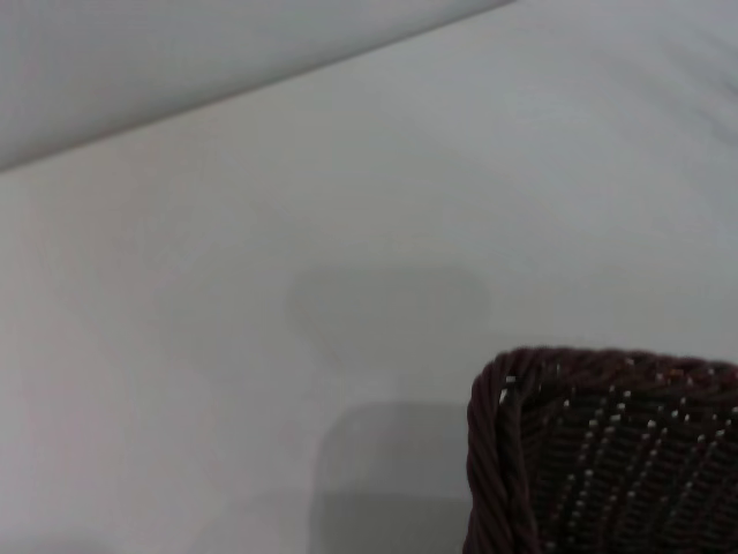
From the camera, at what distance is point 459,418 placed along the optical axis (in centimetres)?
35.1

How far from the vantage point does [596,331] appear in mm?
403
